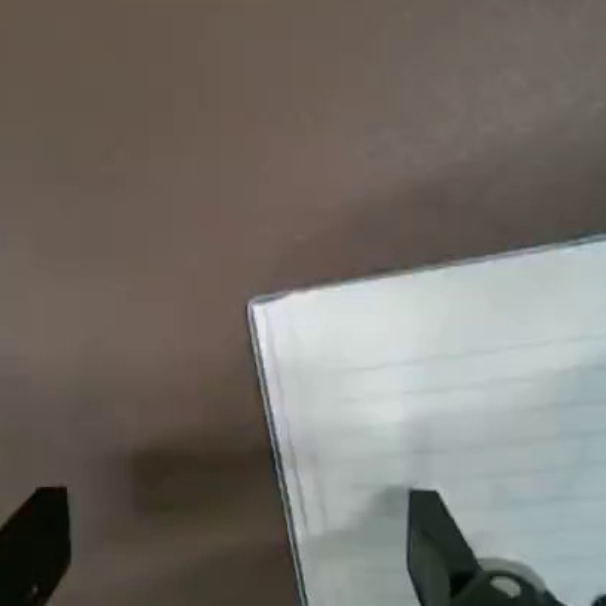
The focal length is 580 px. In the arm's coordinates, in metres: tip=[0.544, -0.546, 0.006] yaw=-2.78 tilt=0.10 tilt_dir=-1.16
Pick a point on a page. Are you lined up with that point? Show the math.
Page: pixel (536, 423)
Where the gripper would land: (244, 483)
Offset right in the picture ≈ 0.078 m
Offset up in the picture ≈ 0.021 m
Picture right, in the arm's axes = (cos(yaw), sin(yaw)) = (cos(-2.78), sin(-2.78)) = (-0.935, -0.354)
Picture up, in the arm's axes = (-sin(yaw), cos(yaw)) = (0.354, -0.935)
Move = offset right · picture right + offset up · picture up = 0.078 · (-0.935, -0.354) + 0.021 · (0.354, -0.935) = (-0.065, -0.047) m
New position = tip + move = (0.544, -0.546) + (-0.065, -0.047) = (0.479, -0.593) m
Distance to move = √((-0.065)² + (-0.047)²) = 0.080 m
Lined up (within 0.02 m)? 0.080 ≥ 0.02, so no
